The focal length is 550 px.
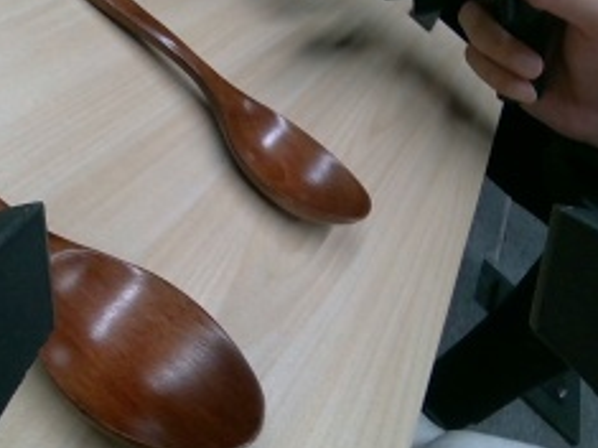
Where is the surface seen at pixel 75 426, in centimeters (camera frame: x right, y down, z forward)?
(-5.4, 4.8, 13.0)

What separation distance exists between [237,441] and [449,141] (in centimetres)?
24.0

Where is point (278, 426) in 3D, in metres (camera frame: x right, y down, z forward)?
(-0.006, 0.058, 0.163)

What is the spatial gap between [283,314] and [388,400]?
0.152 feet

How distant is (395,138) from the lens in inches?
11.51

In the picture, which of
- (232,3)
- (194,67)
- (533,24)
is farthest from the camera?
(533,24)

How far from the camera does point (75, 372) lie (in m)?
0.126

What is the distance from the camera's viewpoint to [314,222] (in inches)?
8.63

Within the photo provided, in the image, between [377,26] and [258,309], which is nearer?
[258,309]

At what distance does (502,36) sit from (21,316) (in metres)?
0.290

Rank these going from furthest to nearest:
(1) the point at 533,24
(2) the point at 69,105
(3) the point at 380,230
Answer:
(1) the point at 533,24
(3) the point at 380,230
(2) the point at 69,105

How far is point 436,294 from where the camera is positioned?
24.2cm

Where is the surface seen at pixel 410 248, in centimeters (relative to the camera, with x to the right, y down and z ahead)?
(4.8, 1.0, 24.8)

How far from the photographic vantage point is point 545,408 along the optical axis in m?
1.258

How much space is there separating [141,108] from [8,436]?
0.118 meters

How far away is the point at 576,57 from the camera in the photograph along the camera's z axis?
30.0 centimetres

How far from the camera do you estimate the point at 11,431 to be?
12.1 centimetres

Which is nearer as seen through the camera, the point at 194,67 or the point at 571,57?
the point at 194,67

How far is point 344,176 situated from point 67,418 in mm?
133

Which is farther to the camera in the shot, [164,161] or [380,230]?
[380,230]

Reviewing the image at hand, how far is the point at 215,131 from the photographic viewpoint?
0.213 meters

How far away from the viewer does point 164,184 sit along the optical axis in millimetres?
184

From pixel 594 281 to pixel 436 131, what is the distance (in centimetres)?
25.0
